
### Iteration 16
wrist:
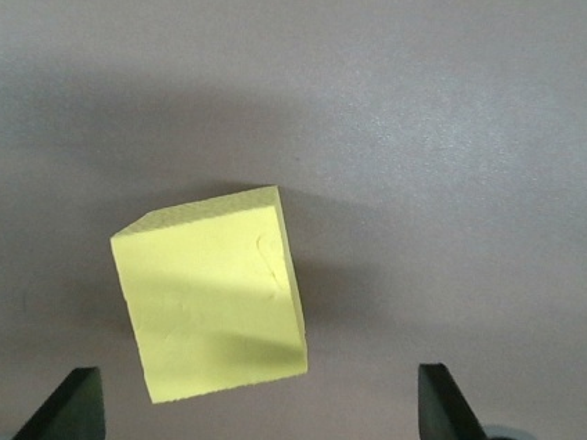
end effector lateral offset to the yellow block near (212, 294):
1.8 centimeters to the left

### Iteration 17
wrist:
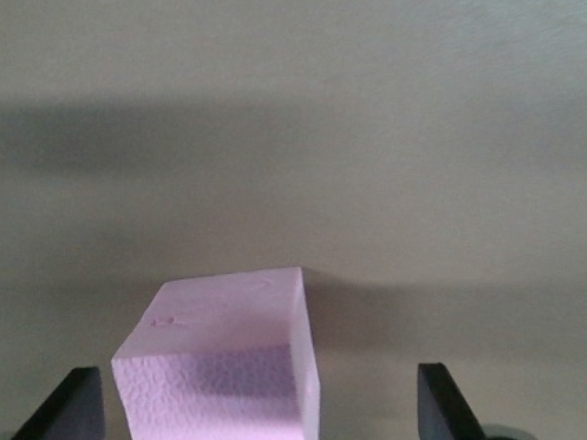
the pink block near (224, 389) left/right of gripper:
Left
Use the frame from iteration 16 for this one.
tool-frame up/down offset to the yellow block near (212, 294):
1.6 centimeters up
